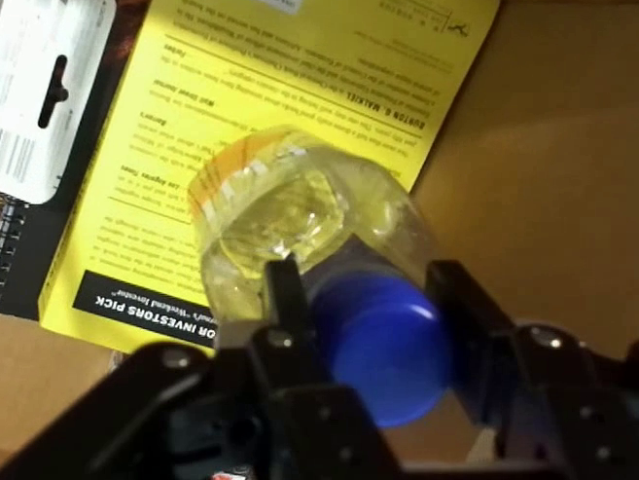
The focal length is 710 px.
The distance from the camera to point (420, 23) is 31cm.
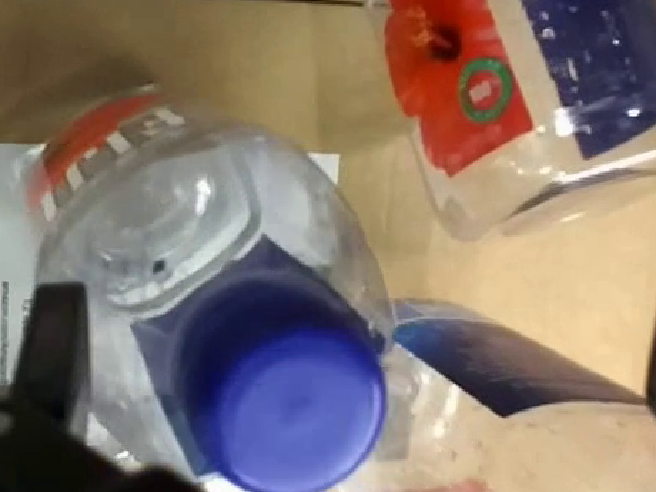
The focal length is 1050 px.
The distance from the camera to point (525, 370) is 27cm.
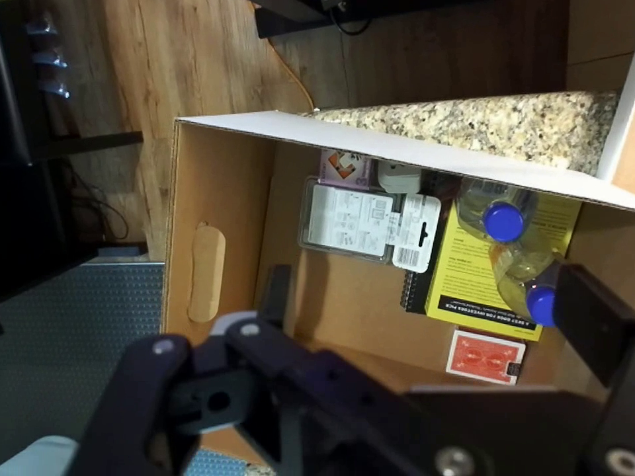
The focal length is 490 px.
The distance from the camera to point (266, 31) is 137cm.
